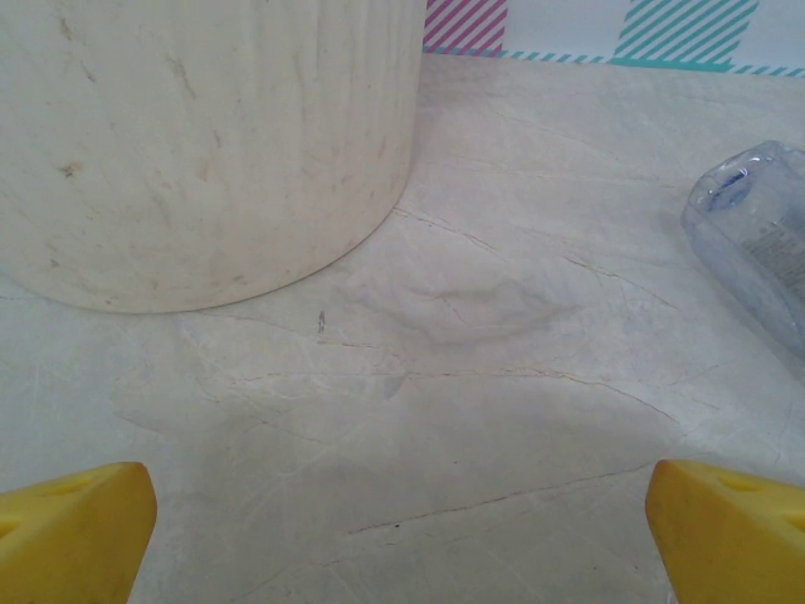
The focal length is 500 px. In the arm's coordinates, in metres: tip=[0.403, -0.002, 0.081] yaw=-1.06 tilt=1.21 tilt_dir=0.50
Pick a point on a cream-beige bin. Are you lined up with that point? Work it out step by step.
Cream-beige bin: at (203, 150)
Spot straight below the gripper: (392, 580)
Gap right in the picture ≈ -0.058 m
Gap up in the picture ≈ 0.097 m
Picture right, in the arm's axes = (cos(yaw), sin(yaw)) = (cos(-1.06), sin(-1.06)) = (0.489, -0.872)
Picture up, in the arm's axes = (-sin(yaw), cos(yaw)) = (0.872, 0.489)
Move = gap right · picture right + gap up · picture up = -0.058 · (0.489, -0.872) + 0.097 · (0.872, 0.489) = (0.056, 0.098) m
Target = tip + move = (0.403, -0.002) + (0.056, 0.098) = (0.459, 0.096) m
Distance to move = √(0.056² + 0.098²) = 0.113 m
Lined up (within 0.02 m)? 0.113 ≥ 0.02, so no
